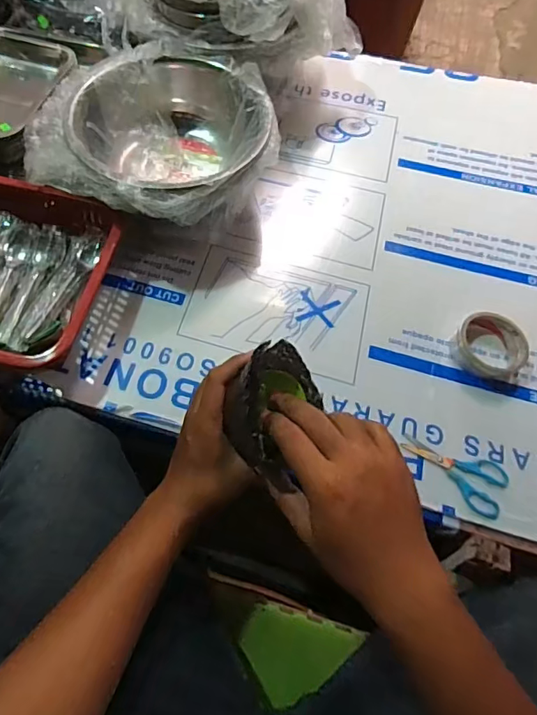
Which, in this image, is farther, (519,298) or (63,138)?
(519,298)

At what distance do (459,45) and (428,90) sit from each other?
0.99m

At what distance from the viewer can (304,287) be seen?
0.71 m

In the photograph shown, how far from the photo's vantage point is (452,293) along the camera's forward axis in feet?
2.38

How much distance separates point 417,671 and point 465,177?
0.71 metres

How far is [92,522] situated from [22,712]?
176 mm

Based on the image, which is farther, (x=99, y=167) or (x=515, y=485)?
(x=515, y=485)

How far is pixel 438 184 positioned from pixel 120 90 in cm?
53.5

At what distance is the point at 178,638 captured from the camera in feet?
1.51

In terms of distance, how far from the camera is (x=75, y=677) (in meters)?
0.38

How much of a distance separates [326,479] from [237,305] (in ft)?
1.24

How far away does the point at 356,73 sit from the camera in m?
0.87

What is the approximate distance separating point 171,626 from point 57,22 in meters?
0.91

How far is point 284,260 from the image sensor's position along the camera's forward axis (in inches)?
28.49

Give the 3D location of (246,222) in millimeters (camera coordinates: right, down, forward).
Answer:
(-35, -216, 738)

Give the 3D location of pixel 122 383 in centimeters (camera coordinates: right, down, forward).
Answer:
(-18.8, 2.7, 62.8)

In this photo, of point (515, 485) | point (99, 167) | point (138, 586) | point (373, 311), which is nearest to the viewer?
point (138, 586)

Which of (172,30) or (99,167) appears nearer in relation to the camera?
(99,167)

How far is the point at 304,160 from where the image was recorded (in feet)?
2.64

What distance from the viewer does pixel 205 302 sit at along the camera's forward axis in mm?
681

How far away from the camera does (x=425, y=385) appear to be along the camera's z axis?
0.67 meters

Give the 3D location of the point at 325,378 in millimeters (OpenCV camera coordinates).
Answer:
(73, 21, 658)

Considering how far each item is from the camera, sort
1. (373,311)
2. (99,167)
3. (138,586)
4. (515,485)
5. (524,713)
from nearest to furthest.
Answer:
(524,713)
(138,586)
(99,167)
(515,485)
(373,311)
